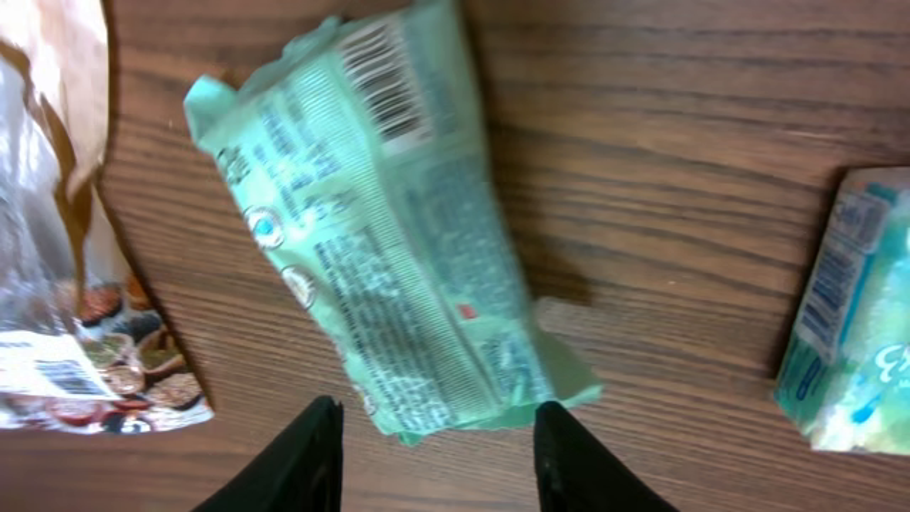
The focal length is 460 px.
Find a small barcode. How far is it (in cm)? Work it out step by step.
Location: (377, 68)
Opposite edges: (364, 30), (402, 139)
Apparent size = sqrt((402 - 364)**2 + (139 - 30)**2) = 115 px
True size ~ 2.5 cm
Distance = focal length * true size / apparent size = 460 * 2.5 / 115 = 10.0 cm
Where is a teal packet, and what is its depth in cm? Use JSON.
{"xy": [346, 137], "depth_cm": 10.8}
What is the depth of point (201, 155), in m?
0.147
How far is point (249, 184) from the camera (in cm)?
11.6
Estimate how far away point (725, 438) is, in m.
0.163
